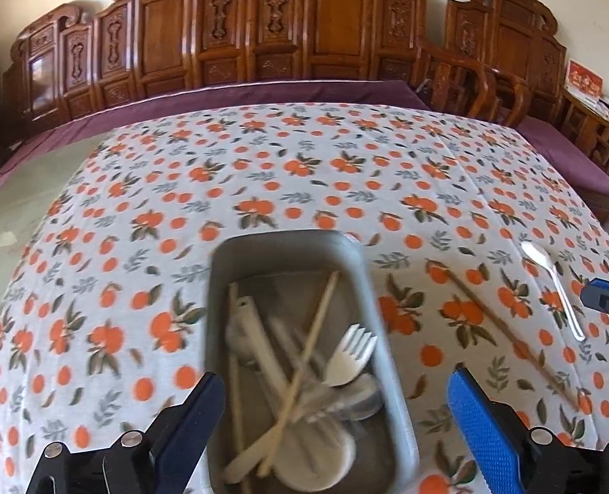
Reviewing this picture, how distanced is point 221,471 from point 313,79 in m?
1.285

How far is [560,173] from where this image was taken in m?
0.753

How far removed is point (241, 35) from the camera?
102.0cm

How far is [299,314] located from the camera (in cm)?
26.7

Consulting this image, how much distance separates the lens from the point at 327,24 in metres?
1.009

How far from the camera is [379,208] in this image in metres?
0.372

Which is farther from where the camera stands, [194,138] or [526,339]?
[194,138]

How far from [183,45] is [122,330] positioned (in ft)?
4.059

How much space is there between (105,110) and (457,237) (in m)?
1.440

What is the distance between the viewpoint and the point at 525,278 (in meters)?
0.299

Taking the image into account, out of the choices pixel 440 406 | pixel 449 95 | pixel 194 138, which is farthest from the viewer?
pixel 449 95

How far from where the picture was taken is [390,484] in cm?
16.5

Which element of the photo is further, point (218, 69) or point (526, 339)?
point (218, 69)

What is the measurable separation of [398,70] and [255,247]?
1.203 meters

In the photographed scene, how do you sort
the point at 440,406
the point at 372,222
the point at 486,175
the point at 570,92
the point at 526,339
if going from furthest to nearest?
the point at 570,92, the point at 486,175, the point at 372,222, the point at 526,339, the point at 440,406

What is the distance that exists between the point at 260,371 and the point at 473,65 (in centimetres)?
91.4

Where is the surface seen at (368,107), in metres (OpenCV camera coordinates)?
(0.129, -0.306, 0.619)

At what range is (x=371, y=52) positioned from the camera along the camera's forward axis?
1.070 m

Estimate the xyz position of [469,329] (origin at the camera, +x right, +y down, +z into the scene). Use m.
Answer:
(0.154, 0.074, 0.255)

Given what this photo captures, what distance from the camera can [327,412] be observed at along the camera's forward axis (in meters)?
0.191

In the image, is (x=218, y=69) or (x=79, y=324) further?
(x=218, y=69)

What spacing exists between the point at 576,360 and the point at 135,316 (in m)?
0.460

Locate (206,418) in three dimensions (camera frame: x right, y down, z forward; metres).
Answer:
(-0.035, 0.057, 0.091)
